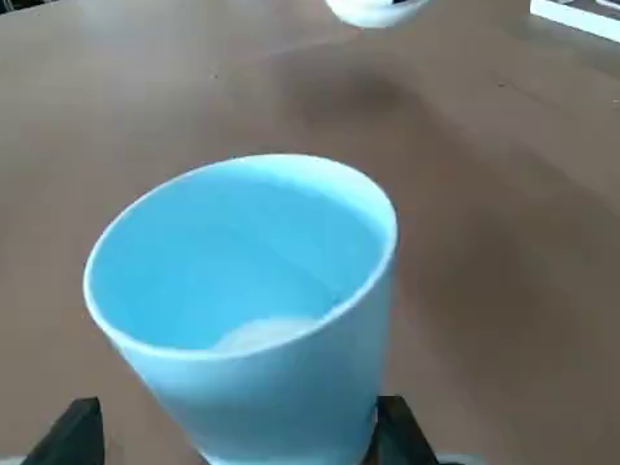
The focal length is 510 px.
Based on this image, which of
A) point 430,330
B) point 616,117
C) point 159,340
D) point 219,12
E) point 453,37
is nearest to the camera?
point 159,340

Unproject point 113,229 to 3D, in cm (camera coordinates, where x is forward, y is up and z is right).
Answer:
(13.2, 0.1, -5.3)

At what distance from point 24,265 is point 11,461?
0.612 feet

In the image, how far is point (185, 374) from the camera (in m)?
0.100

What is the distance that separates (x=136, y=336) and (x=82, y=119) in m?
0.371

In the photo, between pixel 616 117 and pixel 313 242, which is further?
pixel 616 117

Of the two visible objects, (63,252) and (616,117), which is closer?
(63,252)

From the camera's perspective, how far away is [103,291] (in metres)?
0.121

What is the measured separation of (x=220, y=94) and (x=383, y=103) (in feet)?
0.485

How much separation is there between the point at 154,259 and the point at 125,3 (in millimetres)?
876

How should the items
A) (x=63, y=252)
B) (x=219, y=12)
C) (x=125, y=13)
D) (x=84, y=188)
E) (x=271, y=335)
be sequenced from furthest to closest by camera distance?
1. (x=125, y=13)
2. (x=219, y=12)
3. (x=84, y=188)
4. (x=63, y=252)
5. (x=271, y=335)

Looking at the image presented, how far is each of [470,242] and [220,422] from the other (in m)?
0.157

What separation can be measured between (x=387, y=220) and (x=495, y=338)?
3.83 inches

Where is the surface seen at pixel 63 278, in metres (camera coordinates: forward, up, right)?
(0.255, -0.024, -0.129)

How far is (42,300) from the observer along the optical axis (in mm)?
243

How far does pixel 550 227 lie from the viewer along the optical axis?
0.236 m

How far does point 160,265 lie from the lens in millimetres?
147

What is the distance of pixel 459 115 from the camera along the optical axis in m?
0.337

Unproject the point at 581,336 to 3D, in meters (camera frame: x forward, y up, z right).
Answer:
(0.187, -0.037, 0.096)

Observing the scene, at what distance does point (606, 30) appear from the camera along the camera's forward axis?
40.1cm

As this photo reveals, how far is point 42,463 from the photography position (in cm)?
10.4

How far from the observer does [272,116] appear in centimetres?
37.8

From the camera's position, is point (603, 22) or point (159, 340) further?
point (603, 22)
